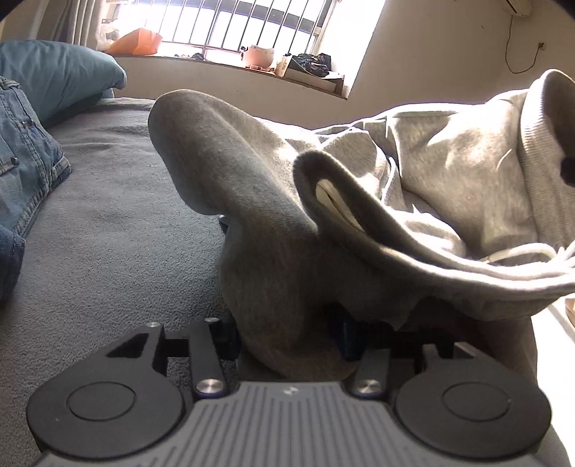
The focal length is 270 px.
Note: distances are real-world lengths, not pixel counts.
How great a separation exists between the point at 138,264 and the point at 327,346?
0.142 meters

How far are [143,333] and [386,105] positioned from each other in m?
1.753

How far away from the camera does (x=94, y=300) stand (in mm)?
133

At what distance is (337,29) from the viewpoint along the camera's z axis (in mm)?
1534

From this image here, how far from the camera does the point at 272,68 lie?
1.546 metres

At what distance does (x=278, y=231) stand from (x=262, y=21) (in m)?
2.353

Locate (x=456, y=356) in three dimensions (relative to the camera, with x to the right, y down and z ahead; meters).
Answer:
(0.059, 0.040, 0.075)

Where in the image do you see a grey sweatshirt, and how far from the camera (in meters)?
(252, 201), 0.099 meters

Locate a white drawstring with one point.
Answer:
[521, 252]

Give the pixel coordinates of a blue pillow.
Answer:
(54, 79)

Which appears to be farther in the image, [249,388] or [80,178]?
[80,178]

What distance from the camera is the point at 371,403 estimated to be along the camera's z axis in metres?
0.055

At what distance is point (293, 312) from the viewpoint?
0.368 ft

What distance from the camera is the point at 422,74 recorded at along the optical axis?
1327 mm

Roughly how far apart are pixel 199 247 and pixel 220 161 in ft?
0.397

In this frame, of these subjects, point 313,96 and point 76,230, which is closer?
point 76,230

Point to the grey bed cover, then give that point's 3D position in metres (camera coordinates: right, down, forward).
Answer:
[108, 216], at (-0.168, -0.024, 0.202)

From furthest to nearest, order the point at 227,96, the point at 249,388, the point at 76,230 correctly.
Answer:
the point at 227,96, the point at 76,230, the point at 249,388

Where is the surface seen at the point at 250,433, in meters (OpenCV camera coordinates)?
(-0.009, 0.041, 0.046)

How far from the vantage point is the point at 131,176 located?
0.266 metres

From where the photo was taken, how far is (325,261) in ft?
0.346
